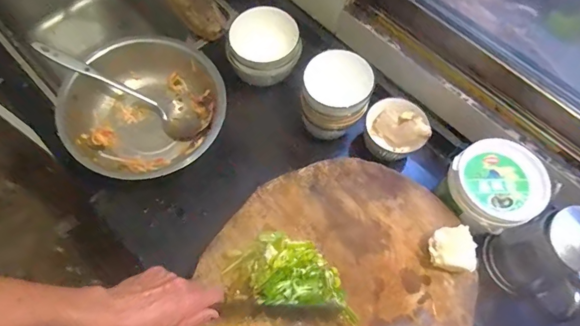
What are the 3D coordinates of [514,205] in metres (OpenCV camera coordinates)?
(0.312, 0.062, 0.582)

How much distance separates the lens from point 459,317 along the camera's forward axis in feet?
1.81

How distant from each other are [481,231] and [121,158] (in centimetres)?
61.8

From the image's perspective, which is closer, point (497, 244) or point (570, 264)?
point (570, 264)

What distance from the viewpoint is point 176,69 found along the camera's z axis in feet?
2.52

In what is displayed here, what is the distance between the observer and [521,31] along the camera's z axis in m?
0.75

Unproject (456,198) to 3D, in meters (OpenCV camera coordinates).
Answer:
(0.241, 0.054, 0.597)

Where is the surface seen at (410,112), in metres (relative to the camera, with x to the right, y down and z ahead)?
(0.205, -0.085, 0.706)

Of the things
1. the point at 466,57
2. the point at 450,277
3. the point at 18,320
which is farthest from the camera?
the point at 466,57

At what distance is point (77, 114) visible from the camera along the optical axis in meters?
0.65

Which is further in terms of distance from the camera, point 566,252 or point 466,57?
point 466,57

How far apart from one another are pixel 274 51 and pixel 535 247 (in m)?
0.51

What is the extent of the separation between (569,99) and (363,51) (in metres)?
0.43

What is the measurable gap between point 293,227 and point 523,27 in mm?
553

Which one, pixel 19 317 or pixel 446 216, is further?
pixel 446 216

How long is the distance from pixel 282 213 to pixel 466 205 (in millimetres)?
264

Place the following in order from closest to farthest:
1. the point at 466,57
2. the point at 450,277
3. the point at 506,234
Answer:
1. the point at 450,277
2. the point at 506,234
3. the point at 466,57

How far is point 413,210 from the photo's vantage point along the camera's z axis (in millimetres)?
609

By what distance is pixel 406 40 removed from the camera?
0.73 meters

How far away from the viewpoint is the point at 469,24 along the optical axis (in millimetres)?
701

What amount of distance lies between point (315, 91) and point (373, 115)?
0.16m

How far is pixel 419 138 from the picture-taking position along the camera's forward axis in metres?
0.69

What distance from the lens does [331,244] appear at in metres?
0.58
